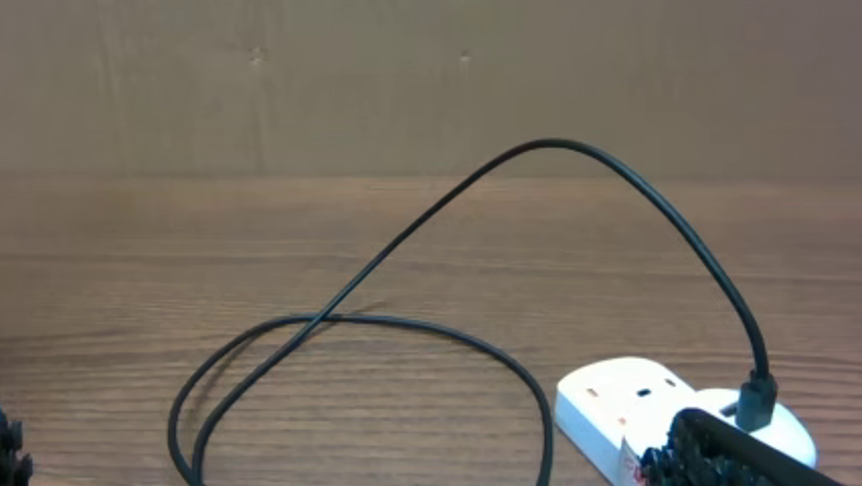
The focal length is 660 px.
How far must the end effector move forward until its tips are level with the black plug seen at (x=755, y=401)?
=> 4.9in along the approach axis.
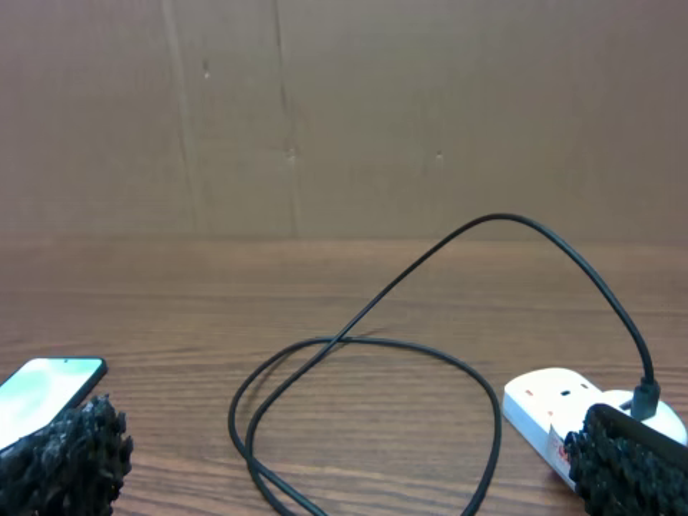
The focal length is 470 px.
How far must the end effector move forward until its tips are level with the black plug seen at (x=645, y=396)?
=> 4.9in along the approach axis.
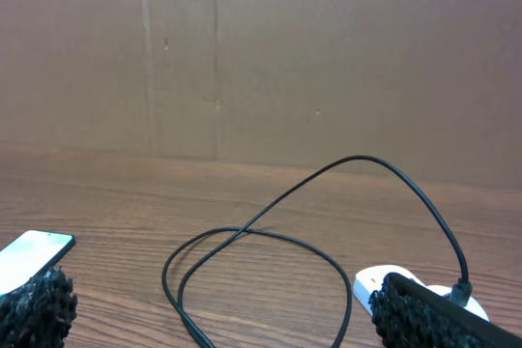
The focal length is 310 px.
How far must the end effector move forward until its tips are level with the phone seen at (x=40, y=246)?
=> 9.5in along the approach axis.
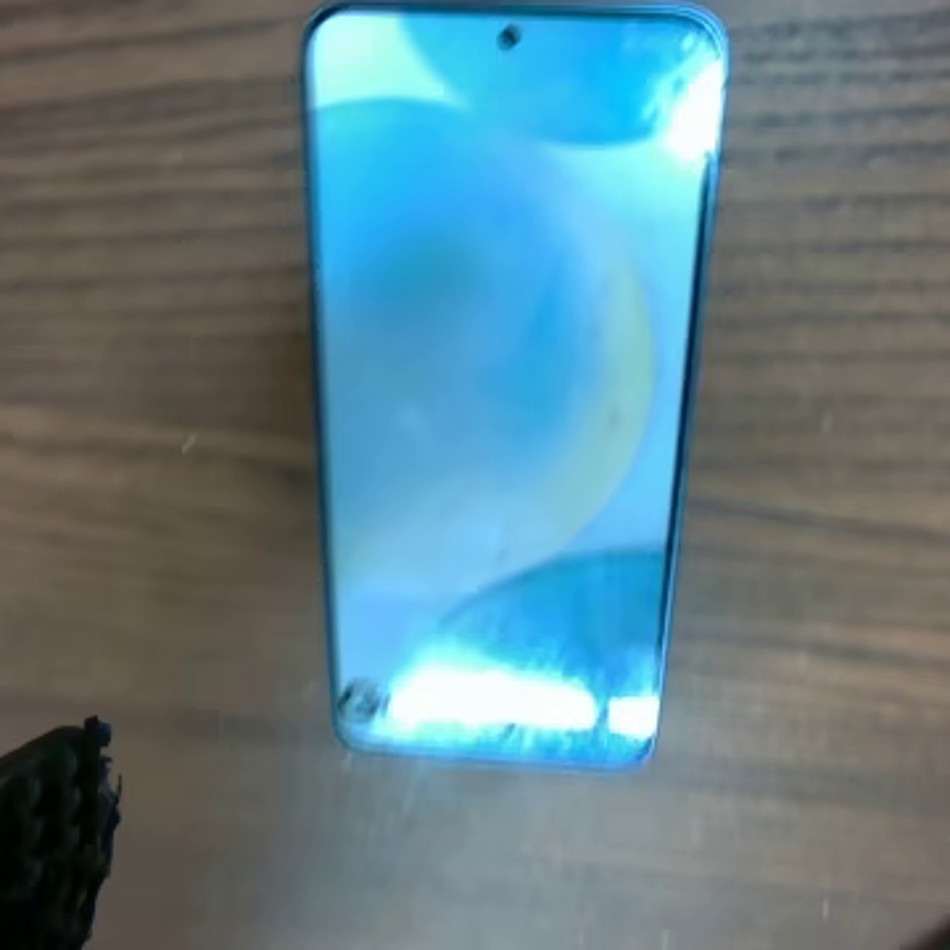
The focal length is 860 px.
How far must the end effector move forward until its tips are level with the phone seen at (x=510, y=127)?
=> 3.7in along the approach axis.
